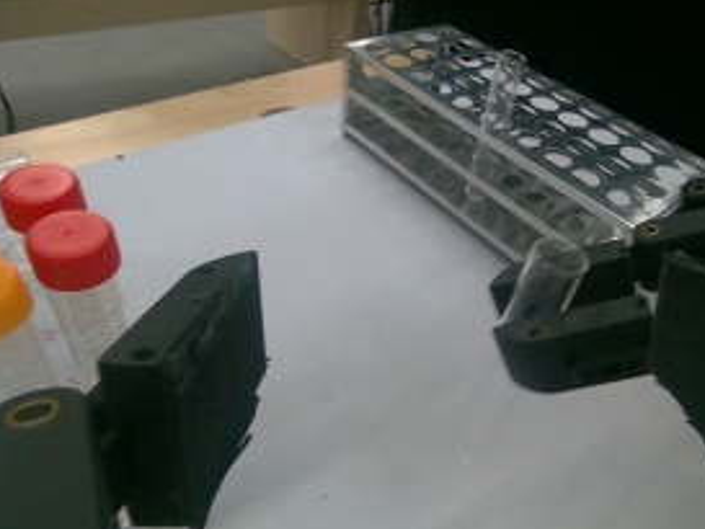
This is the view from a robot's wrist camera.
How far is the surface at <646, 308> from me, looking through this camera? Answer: 12.6cm.
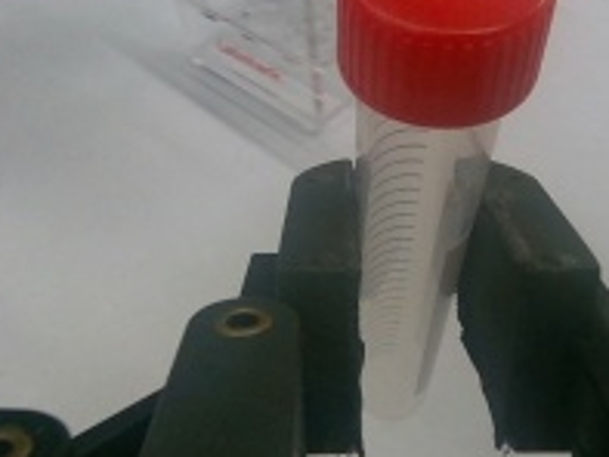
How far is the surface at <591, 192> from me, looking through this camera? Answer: 24.0cm.
